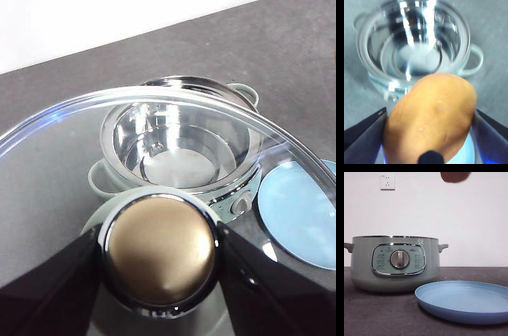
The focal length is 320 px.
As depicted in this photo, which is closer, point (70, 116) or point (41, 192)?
point (70, 116)

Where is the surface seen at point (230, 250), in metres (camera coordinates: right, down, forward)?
(0.020, 0.027, 0.105)

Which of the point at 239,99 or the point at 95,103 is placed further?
the point at 239,99

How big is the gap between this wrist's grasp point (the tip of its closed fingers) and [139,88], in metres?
0.089

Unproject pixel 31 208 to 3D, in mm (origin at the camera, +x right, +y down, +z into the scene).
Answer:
(-235, 69, 541)

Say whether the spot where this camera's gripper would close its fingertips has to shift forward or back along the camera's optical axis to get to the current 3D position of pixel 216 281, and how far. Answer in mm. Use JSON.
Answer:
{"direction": "back", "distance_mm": 24}

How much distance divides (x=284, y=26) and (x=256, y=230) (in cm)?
63.0

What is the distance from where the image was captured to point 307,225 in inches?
19.73

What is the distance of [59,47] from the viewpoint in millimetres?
807

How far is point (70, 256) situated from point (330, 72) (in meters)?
0.806

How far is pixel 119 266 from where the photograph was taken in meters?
0.103

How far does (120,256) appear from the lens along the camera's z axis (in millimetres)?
104

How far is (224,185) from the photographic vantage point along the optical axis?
0.408 metres

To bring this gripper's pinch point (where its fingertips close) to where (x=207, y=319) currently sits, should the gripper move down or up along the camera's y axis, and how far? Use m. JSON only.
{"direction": "down", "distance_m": 0.030}

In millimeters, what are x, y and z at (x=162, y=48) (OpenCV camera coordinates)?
(-16, -311, 829)

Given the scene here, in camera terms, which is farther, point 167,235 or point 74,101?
point 74,101

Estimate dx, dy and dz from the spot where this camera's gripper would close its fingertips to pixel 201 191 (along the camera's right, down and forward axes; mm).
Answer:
(46, 2, 266)

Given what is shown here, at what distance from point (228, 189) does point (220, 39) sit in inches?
22.56

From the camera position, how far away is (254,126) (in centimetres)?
18.7

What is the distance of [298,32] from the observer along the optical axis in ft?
2.808

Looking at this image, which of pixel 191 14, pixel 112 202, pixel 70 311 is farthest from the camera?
pixel 191 14

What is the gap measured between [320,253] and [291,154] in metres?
0.360

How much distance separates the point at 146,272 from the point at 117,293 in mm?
12

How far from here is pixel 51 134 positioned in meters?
0.641

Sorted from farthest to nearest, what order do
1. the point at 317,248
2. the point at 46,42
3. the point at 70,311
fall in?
the point at 46,42, the point at 317,248, the point at 70,311

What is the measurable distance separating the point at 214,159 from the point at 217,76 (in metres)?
0.353

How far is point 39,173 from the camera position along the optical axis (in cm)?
58.3
